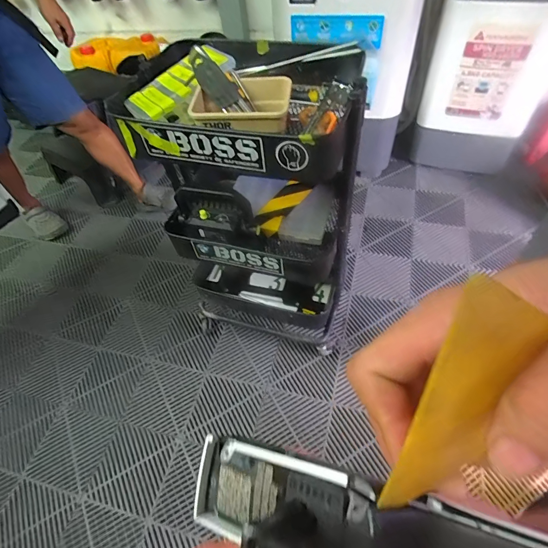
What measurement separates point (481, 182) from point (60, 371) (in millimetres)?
1743

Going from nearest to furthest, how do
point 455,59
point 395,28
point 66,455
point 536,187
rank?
point 66,455 < point 395,28 < point 455,59 < point 536,187

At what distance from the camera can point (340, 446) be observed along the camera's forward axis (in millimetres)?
961

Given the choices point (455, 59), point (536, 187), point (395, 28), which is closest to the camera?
point (395, 28)

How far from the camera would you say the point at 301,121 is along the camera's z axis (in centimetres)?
68.6

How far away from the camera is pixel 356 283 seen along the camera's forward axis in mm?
1261

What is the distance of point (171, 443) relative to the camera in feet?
3.29

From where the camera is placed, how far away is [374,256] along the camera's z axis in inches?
52.55

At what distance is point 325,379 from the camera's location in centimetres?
108.4

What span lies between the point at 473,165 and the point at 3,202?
1.79m

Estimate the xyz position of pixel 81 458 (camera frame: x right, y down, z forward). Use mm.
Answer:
(-533, 510, 988)

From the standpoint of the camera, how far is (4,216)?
4.007 ft

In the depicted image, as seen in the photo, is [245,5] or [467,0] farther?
[245,5]

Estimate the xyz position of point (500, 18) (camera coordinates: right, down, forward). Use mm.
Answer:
(714, -804, 1123)

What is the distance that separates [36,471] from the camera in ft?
3.21

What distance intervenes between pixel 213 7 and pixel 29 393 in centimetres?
183.9

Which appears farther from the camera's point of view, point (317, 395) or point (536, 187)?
point (536, 187)

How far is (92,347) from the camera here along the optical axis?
1206 mm

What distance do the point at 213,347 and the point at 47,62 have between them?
3.407ft

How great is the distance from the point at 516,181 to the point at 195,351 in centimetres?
141.7

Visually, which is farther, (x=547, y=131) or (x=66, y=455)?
(x=547, y=131)

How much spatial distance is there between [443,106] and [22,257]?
1867mm

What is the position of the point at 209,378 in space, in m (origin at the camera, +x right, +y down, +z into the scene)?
(-0.201, 0.323, 1.107)
